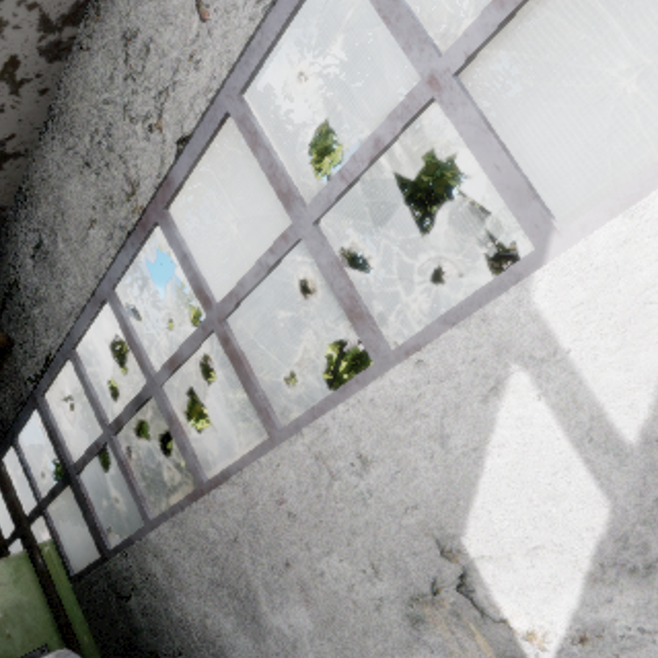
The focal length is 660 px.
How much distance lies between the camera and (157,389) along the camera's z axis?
6.40m

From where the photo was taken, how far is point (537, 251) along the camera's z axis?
12.5 feet

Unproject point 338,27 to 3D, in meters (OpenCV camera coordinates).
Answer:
(0.03, -3.80, 8.92)

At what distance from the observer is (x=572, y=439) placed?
3799 mm

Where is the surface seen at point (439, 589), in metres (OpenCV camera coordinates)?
(0.72, 1.78, 4.52)

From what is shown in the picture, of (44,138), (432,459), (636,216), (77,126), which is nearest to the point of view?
(636,216)

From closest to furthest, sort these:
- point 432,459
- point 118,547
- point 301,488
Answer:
point 432,459
point 301,488
point 118,547

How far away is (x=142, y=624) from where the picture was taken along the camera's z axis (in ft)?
24.3

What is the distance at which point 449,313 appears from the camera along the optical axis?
4.20m

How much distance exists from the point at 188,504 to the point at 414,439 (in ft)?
9.72

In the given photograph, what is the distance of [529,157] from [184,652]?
315 inches

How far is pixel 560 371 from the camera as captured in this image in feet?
12.4

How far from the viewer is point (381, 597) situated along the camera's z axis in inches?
192

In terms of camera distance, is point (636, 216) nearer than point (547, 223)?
Yes

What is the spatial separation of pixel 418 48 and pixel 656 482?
267 centimetres

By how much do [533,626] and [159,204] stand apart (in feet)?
14.4

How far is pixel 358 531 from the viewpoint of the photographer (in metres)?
4.91

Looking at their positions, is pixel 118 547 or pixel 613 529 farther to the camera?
pixel 118 547

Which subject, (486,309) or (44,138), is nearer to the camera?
(486,309)

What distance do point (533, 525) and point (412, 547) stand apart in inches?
36.5

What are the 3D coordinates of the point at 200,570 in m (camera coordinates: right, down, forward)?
(-1.32, 2.47, 6.39)

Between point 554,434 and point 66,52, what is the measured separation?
553 centimetres

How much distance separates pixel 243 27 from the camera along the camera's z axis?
15.8ft
